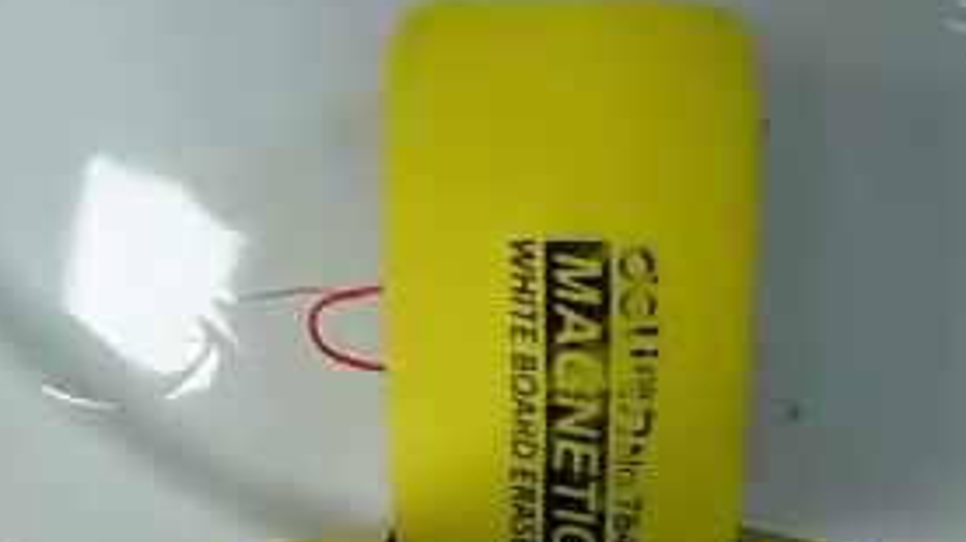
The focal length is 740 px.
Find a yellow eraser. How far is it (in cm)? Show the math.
Pixel: (572, 134)
Endpoints: (390, 367), (747, 367)
Span in pixels = 747 - 390 = 357 px
Actual span: about 4.3 cm
Depth = focal length * actual span / span in pixels = 740 * 4.3 / 357 = 8.9 cm
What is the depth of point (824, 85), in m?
0.131
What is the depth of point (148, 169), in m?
0.125
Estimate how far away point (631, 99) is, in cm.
8.6
